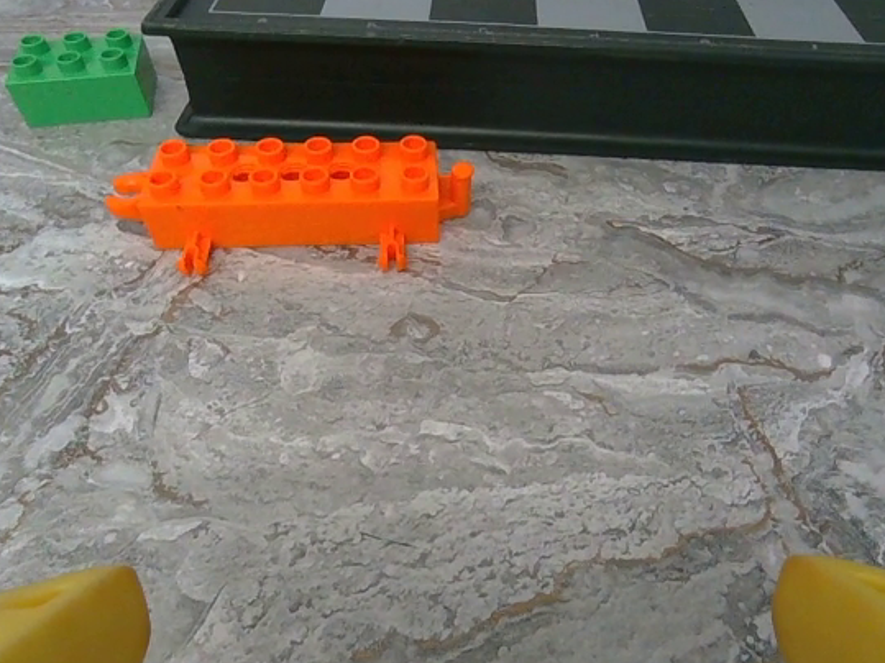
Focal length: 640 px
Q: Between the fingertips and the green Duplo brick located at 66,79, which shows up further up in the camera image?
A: the green Duplo brick located at 66,79
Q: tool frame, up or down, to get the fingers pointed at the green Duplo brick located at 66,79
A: up
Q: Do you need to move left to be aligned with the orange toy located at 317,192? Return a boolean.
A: true
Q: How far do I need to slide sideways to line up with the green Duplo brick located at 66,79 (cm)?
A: left by 15 cm
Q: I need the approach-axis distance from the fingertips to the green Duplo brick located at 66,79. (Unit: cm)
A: about 20 cm
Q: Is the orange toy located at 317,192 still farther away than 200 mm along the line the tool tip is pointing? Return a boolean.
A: false
